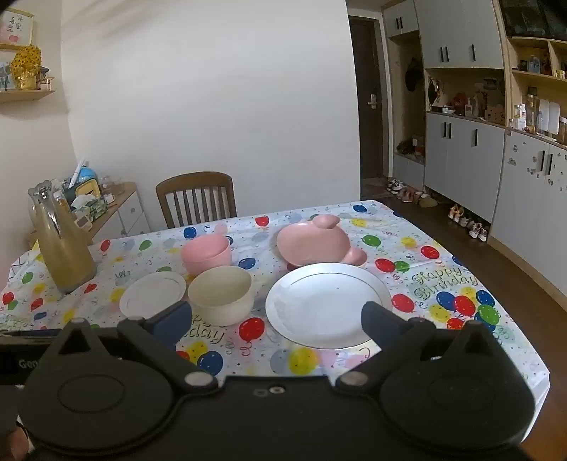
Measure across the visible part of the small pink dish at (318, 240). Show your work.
Actual span: about 16.5 cm
Edge pixels: (276, 241), (349, 240)
Span in pixels = sqrt((349 - 276)^2 + (241 - 240)^2) = 73 px
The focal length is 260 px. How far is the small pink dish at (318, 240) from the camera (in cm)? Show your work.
Distance = focal length * actual span / span in pixels = 260 * 16.5 / 73 = 58.8 cm
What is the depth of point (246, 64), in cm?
112.5
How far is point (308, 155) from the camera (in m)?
1.410
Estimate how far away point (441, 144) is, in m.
2.070
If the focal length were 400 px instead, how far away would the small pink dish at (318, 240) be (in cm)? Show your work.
Distance = focal length * actual span / span in pixels = 400 * 16.5 / 73 = 90.4 cm
